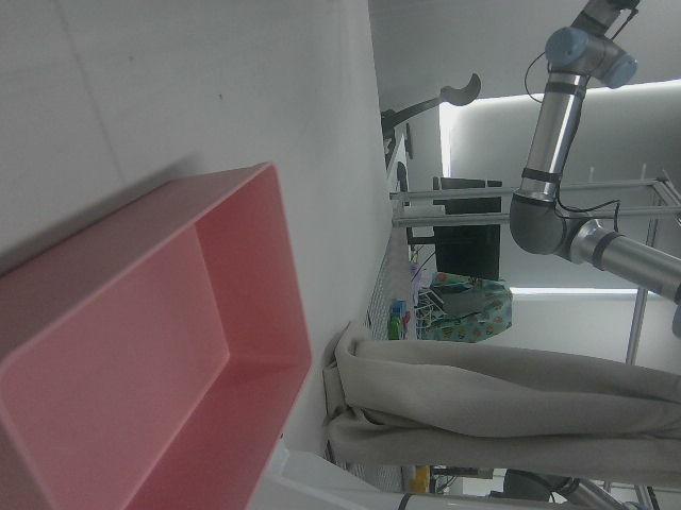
Between the surface at (160, 241) and the surface at (311, 278), the one that lies farther from the camera is the surface at (311, 278).
Between the surface at (229, 145) and the surface at (45, 455), the one that lies farther from the camera is the surface at (229, 145).
Between the surface at (327, 29) and the surface at (610, 428), the one that lies farther from the camera is the surface at (327, 29).
A string stretched from the surface at (327, 29) to the surface at (311, 278) would measure 52.3 centimetres.
In this image, the depth of the surface at (568, 378) is roughly 89.9 centimetres.
